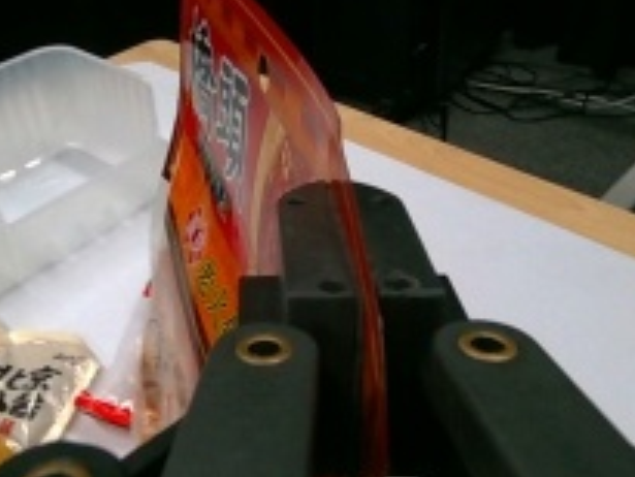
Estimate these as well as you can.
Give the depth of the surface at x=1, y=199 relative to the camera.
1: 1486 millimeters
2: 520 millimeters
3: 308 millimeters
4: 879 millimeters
2
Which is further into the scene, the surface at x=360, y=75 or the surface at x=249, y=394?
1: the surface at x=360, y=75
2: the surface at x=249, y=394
1
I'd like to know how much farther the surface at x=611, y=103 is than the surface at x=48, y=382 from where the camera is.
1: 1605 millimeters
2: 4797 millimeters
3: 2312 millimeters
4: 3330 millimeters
1
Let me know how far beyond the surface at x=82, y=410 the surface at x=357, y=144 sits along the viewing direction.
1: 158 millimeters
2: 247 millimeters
2
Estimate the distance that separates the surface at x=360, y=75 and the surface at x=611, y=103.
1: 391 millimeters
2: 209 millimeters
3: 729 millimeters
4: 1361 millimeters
3
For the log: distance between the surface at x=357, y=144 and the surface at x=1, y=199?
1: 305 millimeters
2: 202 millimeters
1
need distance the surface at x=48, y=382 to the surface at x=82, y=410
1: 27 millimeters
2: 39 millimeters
1
